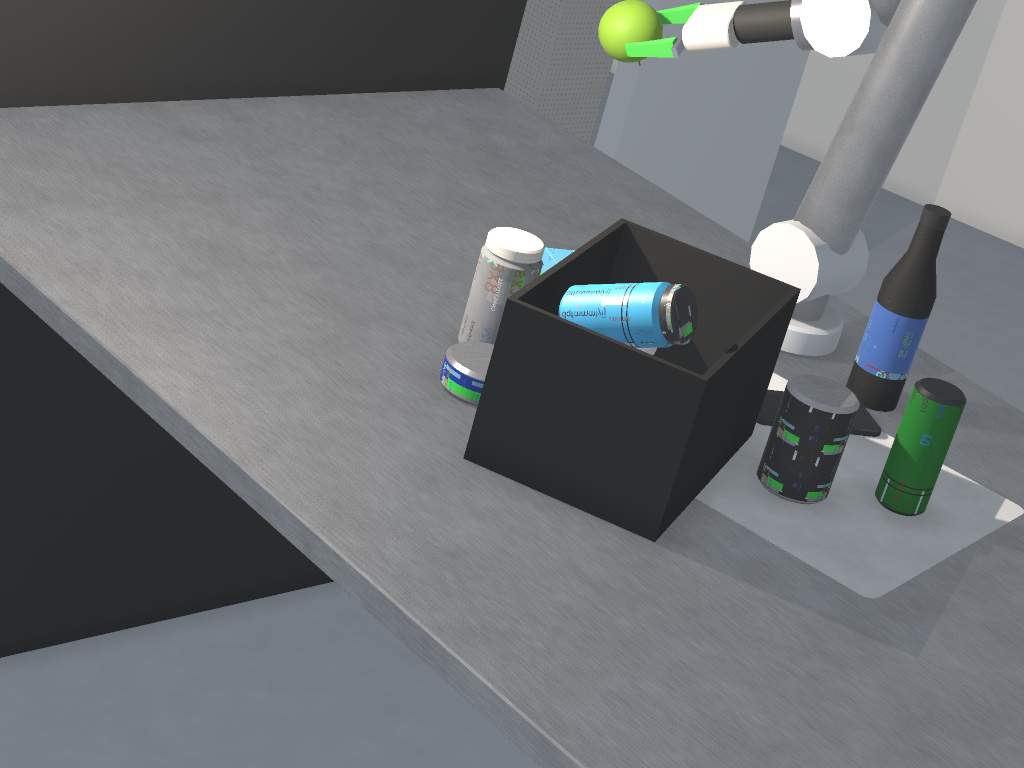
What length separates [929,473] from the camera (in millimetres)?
2196

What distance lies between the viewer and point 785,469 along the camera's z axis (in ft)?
7.118

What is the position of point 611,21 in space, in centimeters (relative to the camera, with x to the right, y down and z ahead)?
(11.7, -42.7, 261.2)

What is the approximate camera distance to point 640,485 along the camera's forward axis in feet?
6.650

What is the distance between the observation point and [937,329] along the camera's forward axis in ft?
16.435

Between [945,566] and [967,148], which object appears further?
[967,148]

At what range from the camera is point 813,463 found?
7.088 feet

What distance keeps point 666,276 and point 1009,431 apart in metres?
0.476

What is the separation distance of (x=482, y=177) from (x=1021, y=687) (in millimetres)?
1085

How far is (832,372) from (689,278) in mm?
314

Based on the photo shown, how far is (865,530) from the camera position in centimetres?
216.8

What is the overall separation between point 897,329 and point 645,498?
49.7 centimetres

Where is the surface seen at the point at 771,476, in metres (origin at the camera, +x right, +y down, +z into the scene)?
(0.255, 0.091, 2.182)

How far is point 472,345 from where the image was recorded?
7.347 ft

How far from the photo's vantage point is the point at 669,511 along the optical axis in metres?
2.047

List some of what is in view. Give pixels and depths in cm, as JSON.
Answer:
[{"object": "jar", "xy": [634, 312], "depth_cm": 203.6}]

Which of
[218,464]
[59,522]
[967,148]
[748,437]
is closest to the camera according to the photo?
[218,464]
